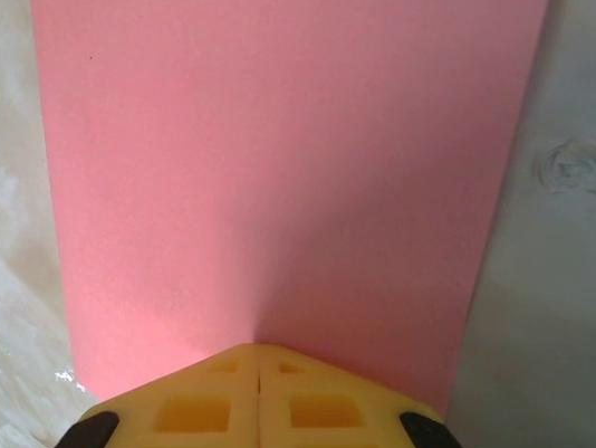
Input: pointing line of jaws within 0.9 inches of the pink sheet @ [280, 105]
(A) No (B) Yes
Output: A
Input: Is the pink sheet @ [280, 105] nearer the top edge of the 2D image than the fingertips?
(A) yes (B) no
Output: A
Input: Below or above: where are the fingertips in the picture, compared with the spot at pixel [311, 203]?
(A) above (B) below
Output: B
